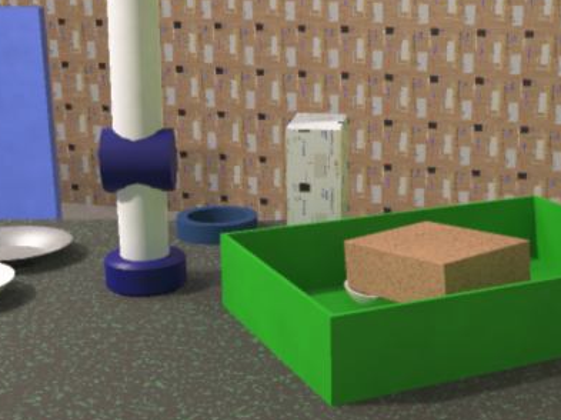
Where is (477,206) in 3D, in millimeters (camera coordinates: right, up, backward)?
(220, 4, -1095)

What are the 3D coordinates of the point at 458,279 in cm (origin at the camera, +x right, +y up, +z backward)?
(15.5, -6.0, -85.3)

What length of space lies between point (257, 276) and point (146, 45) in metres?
0.273

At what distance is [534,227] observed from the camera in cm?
112.6

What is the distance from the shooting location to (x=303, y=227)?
1.019m

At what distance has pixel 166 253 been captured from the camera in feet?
3.475

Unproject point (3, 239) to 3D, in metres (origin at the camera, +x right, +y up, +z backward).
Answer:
(-0.332, -0.036, -1.226)

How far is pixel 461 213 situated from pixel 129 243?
0.361 meters

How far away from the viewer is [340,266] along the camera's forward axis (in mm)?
1046

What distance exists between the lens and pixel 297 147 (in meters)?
1.051

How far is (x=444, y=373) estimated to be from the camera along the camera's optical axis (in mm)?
811

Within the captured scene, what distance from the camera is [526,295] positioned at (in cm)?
82.5

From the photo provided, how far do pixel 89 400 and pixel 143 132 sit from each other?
316 millimetres

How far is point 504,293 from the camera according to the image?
81.6 cm

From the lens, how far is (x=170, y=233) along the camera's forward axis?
4.180ft
